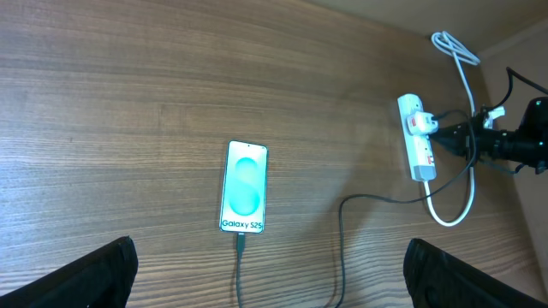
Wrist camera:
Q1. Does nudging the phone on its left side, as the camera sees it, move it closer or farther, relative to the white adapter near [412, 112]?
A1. Closer

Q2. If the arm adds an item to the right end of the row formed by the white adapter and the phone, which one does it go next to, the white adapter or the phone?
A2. The white adapter

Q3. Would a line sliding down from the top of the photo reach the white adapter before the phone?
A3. Yes

